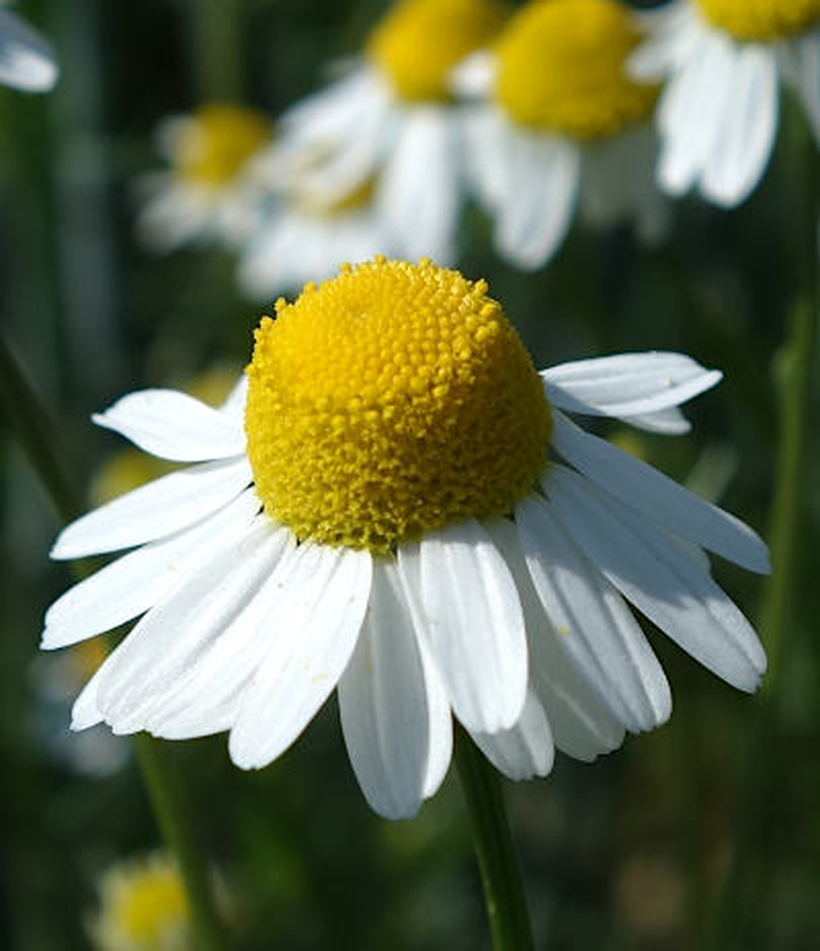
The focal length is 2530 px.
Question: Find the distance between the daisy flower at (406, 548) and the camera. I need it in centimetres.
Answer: 7.4 cm

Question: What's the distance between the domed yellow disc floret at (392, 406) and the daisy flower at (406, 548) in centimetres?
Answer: 0.4 cm

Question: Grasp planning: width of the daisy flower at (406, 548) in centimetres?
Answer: 2.0 cm

